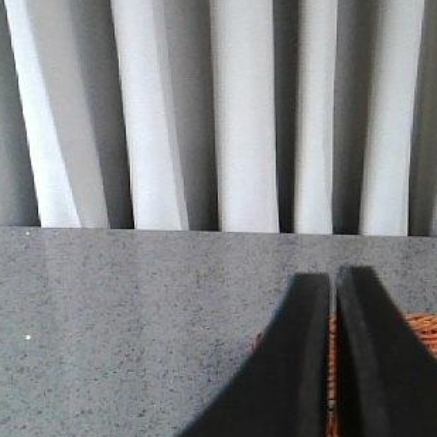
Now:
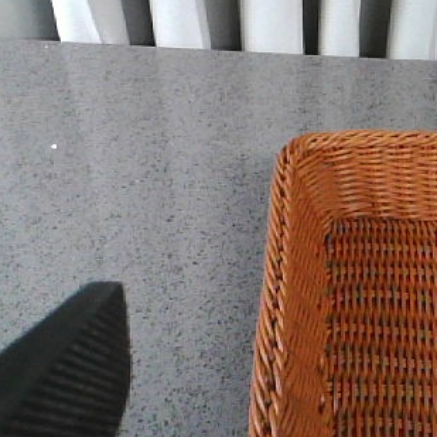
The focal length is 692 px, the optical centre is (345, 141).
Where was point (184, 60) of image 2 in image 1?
[162, 242]
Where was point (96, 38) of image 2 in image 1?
[77, 223]
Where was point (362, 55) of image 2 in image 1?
[336, 232]
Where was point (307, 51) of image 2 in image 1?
[282, 229]
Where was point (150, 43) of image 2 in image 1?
[129, 225]
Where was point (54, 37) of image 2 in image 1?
[35, 223]
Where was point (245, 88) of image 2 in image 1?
[221, 269]
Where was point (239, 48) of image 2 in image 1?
[216, 228]
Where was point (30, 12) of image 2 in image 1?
[13, 198]
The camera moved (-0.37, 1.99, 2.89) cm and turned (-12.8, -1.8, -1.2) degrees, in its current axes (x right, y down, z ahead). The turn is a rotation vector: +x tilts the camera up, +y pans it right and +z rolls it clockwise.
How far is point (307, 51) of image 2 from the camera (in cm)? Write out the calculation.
In image 1: (282, 229)
Lens distortion: small
With the camera's turn undone = (282, 229) rotated by (12.8, 1.8, 1.2) degrees = (304, 73)
Shift in y = 73 − 51 = 22 px
Pixels from centre = 73 − 141 = -68 px
Depth = (focal length × move down − pixels from centre × move ahead) / shift = (692 × 1.99 − (-68) × 2.89) / 22 = (1377.08 − (-196.52)) / 22 = 1573.6 / 22 = 71.5 cm
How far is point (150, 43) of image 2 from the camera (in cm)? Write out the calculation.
In image 1: (129, 225)
Lens distortion: small
With the camera's turn undone = (129, 225) rotated by (12.8, 1.8, 1.2) degrees = (153, 65)
Shift in y = 65 − 43 = 22 px
Pixels from centre = 65 − 141 = -76 px
Depth = (focal length × move down − pixels from centre × move ahead) / shift = (692 × 1.99 − (-76) × 2.89) / 22 = (1377.08 − (-219.64)) / 22 = 1596.72 / 22 = 72.6 cm
